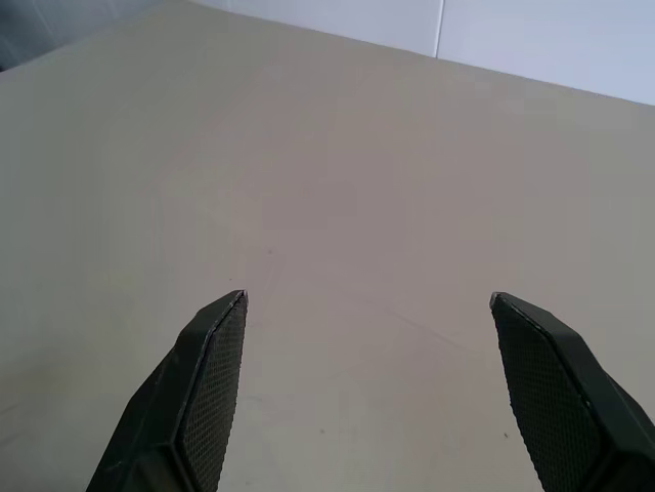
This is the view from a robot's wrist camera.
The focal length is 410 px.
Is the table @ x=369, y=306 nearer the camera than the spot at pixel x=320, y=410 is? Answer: Nope.
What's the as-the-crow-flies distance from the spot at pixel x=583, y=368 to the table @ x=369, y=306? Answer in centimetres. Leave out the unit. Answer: 22.1
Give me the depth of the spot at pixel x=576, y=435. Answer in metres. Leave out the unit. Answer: 0.068
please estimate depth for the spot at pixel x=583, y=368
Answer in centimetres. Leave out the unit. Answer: 7.2
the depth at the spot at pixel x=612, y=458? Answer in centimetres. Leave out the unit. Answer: 6.0
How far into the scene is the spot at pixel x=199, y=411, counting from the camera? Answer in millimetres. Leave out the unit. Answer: 69
